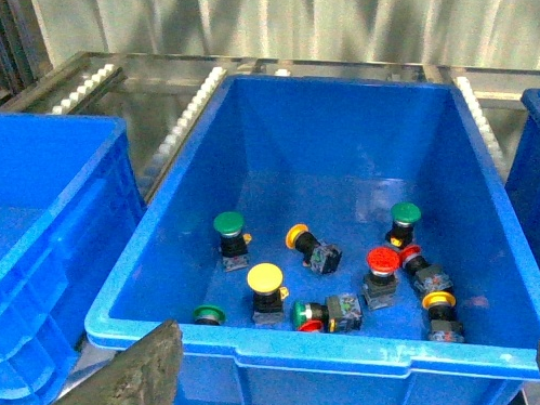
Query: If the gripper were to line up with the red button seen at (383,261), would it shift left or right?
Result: Right
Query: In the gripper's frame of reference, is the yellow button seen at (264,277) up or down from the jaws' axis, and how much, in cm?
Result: 20.9 centimeters down
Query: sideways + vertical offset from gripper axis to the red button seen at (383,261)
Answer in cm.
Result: 7.3 centimeters right, 20.8 centimeters down
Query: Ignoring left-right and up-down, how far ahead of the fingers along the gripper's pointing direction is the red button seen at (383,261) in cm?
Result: 35.8 centimeters
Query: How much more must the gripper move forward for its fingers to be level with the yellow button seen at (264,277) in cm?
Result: 32.5 centimeters
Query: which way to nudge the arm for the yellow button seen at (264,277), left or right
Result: Left
